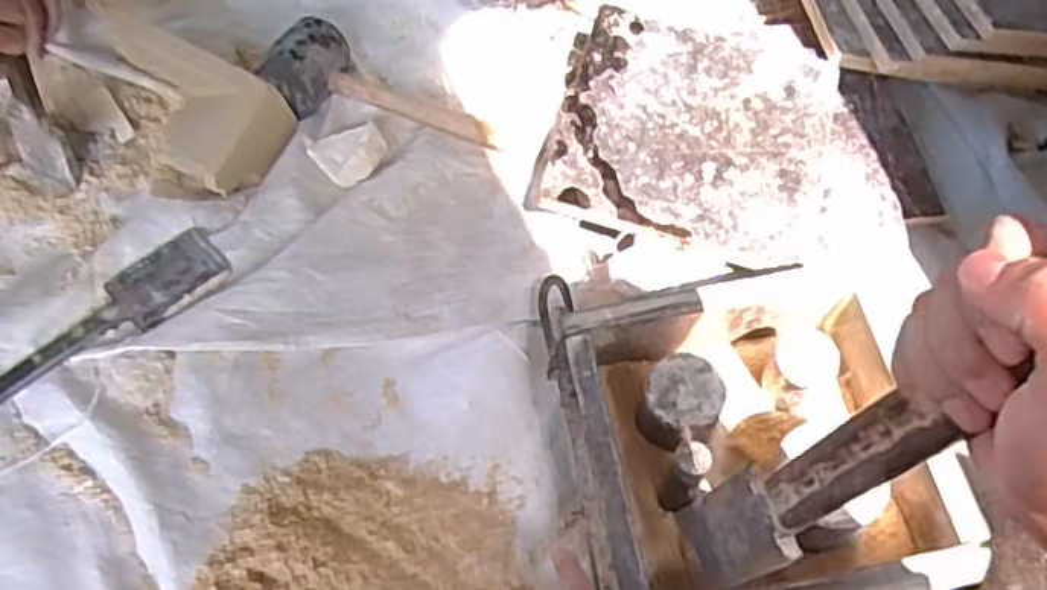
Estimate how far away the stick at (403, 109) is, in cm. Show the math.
Opposite edges: (330, 77), (493, 136)
True span ≈ 17.4 cm
Span in pixels = √((493 − 330)² + (136 − 77)²) = 173 px
Focal length ≈ 870 px
Depth = focal length × true span / span in pixels = 870 × 17.4 / 173 = 87.5 cm
